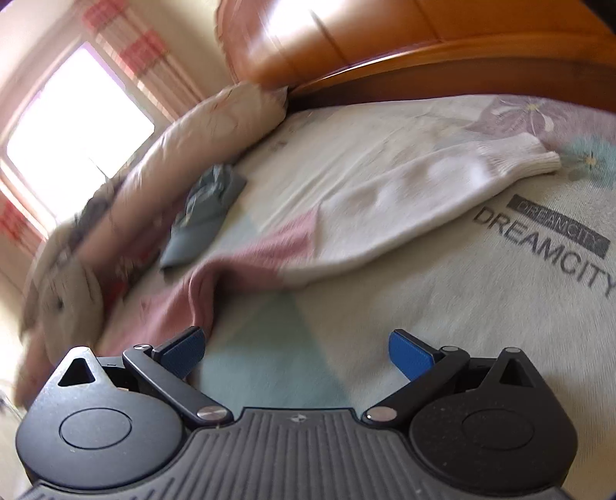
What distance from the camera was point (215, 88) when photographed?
193.7cm

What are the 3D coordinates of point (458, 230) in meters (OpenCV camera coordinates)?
(0.097, -0.021, 0.154)

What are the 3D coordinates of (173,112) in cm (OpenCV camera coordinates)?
(-96.8, -118.7, 186.0)

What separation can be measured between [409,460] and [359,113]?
497 millimetres

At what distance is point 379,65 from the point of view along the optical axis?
35.3 centimetres

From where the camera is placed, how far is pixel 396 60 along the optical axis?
1.031 feet

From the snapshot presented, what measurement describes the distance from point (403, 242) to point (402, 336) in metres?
0.08

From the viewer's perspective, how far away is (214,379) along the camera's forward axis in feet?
0.70

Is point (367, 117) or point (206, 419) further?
point (367, 117)

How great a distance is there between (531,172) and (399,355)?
0.15 meters

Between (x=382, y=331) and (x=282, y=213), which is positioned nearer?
(x=382, y=331)

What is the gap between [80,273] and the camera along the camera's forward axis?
61.9cm

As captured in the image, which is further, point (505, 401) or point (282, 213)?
point (282, 213)

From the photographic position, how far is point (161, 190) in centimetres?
69.2

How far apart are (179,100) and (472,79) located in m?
2.23

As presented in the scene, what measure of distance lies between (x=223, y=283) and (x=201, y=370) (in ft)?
0.27

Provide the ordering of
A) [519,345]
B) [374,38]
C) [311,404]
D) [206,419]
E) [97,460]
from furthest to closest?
[374,38] → [311,404] → [519,345] → [206,419] → [97,460]

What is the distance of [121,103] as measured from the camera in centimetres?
183.5

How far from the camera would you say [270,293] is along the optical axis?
24.3 cm

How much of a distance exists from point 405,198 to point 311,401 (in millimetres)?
160

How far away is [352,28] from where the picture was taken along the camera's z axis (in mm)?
348

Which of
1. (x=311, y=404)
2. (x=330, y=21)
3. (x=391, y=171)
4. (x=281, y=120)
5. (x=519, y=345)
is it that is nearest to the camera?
(x=519, y=345)

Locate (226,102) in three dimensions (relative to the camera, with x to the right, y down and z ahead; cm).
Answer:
(-19.9, -45.4, 69.6)
